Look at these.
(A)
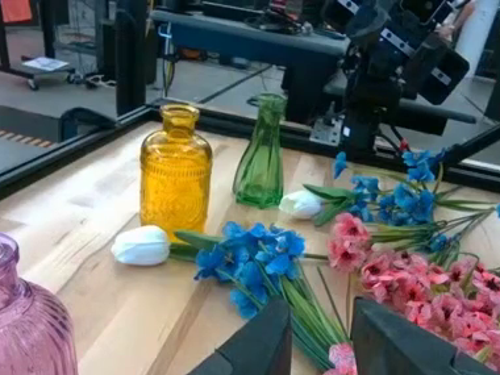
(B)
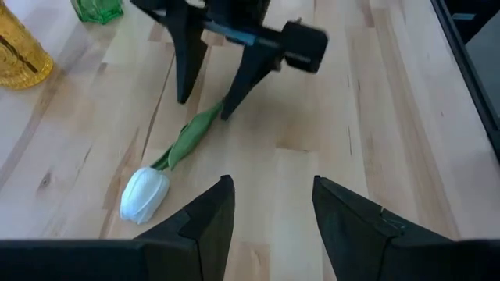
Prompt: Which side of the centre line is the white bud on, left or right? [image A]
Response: left

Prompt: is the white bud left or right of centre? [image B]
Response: left

